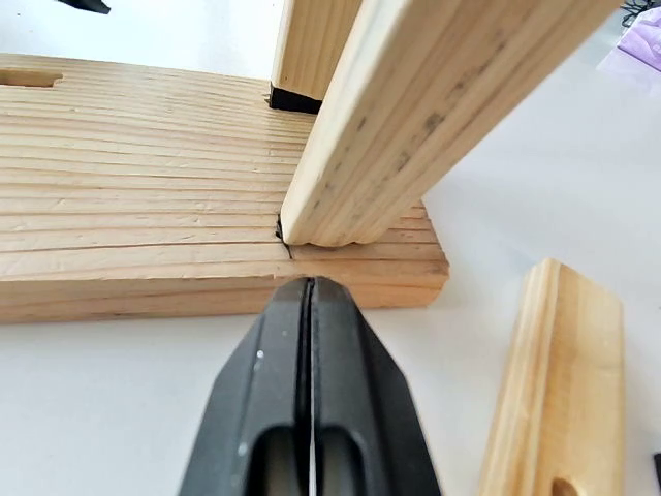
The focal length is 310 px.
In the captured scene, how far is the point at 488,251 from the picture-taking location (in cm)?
17.1

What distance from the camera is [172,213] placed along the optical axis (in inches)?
4.41

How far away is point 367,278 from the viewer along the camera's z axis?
4.61 inches

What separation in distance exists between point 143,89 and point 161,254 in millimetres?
106

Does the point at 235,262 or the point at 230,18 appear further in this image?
the point at 230,18

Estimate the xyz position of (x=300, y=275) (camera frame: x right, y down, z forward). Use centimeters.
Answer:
(-0.8, 0.3, 10.9)

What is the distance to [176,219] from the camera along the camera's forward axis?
4.36 inches

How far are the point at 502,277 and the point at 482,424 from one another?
0.076 m

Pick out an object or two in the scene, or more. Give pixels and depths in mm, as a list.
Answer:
- seat board (135, 249): 101 mm

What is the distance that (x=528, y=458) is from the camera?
0.100 m

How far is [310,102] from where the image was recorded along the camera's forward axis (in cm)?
17.1

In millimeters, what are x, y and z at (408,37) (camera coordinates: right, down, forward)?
(18, -47, 64)

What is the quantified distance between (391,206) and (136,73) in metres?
0.154

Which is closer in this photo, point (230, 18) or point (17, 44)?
point (17, 44)

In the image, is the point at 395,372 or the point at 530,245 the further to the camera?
the point at 530,245

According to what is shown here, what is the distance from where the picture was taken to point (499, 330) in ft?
0.473

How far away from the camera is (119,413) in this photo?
9.6cm

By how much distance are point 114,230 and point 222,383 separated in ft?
0.236
